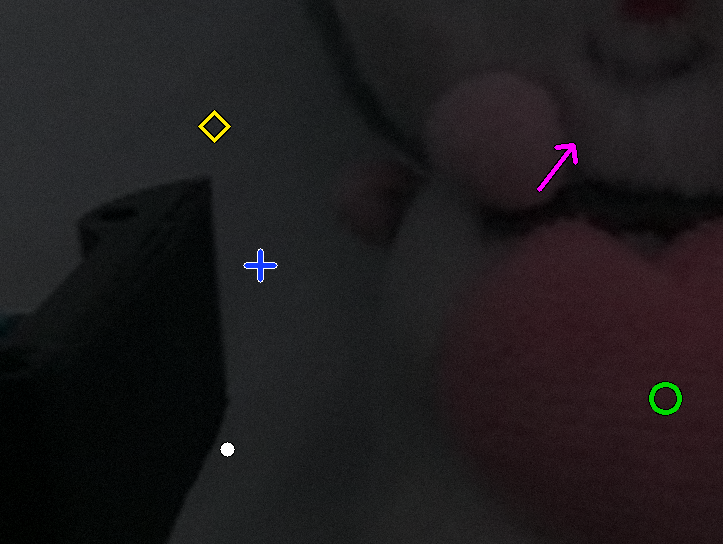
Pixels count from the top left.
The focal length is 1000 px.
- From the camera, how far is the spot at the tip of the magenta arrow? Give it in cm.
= 6.0
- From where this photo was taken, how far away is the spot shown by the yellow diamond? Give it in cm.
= 11.9
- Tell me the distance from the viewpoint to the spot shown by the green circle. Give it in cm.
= 5.3
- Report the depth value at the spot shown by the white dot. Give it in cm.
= 12.1
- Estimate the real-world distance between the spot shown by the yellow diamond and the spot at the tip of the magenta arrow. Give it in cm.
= 6.7
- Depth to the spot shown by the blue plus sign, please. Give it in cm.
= 11.9
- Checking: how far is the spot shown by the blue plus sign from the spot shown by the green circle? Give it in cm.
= 7.3
